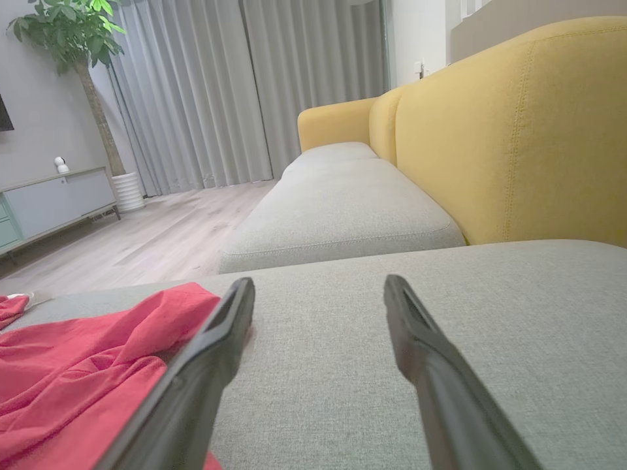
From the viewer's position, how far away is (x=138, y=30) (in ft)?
11.607

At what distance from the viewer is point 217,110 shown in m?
3.785

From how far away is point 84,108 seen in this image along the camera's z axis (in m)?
3.340

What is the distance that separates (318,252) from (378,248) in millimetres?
128

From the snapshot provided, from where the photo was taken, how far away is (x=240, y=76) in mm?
3659

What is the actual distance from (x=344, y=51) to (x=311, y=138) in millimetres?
1253

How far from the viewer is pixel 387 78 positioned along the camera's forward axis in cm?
356.7

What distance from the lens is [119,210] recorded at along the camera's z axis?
3294 millimetres

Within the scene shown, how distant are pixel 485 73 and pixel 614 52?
0.200 metres

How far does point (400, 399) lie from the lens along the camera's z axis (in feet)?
0.748

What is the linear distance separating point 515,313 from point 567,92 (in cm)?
41.9

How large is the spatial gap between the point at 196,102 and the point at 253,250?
11.819 feet

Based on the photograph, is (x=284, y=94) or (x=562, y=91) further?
(x=284, y=94)

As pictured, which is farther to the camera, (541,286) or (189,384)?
(541,286)

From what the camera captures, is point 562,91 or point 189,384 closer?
point 189,384

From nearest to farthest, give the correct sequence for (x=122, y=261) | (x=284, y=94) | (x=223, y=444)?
(x=223, y=444) < (x=122, y=261) < (x=284, y=94)

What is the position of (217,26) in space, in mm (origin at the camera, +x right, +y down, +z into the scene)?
(-1000, -2179, 3504)

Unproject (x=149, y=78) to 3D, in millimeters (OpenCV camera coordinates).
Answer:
(-1832, -1743, 3701)

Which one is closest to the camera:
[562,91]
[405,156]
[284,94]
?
[562,91]

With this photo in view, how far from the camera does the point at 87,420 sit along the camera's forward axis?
0.718ft

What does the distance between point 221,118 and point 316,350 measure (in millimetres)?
3958

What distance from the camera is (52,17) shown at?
275.0cm

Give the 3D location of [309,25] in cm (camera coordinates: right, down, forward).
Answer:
(-4.3, -215.0, 345.8)
